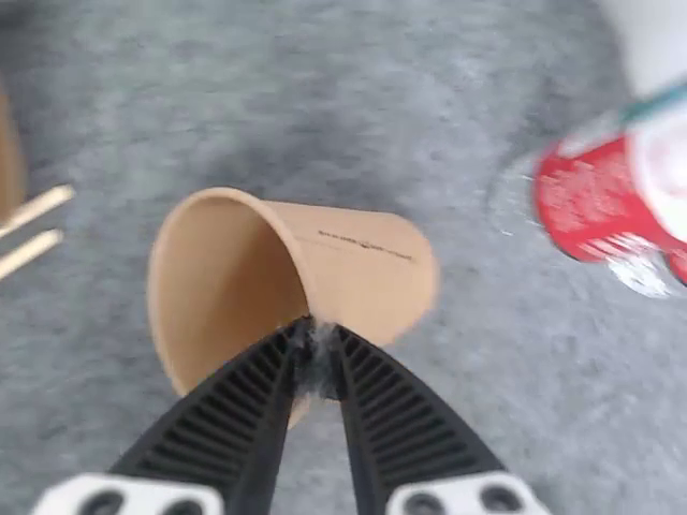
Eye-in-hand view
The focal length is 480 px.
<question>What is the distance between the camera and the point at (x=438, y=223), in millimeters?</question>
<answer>Roughly 257 mm.</answer>
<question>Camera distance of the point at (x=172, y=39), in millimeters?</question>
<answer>219 mm or so.</answer>
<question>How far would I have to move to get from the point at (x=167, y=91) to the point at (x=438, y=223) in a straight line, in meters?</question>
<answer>0.145 m or so.</answer>
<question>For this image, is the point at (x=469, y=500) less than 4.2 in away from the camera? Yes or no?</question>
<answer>Yes</answer>
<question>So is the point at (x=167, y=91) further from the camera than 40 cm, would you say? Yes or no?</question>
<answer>No</answer>
